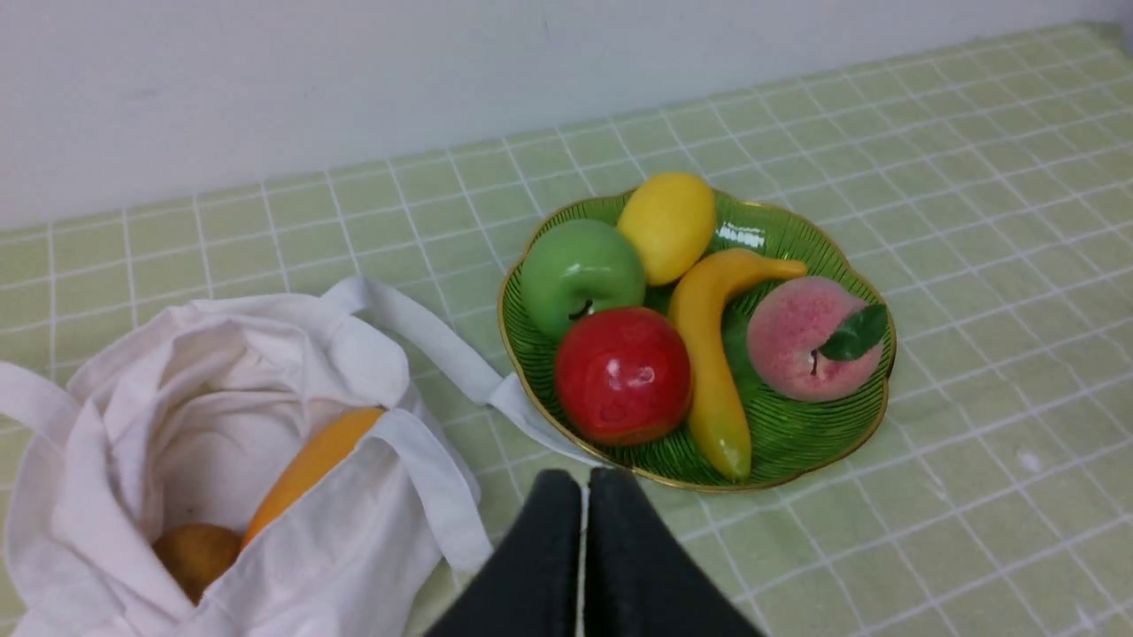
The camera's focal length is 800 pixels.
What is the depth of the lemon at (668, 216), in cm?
53.3
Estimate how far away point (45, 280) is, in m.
0.53
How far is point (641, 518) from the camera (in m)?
0.10
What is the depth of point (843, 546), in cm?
45.3
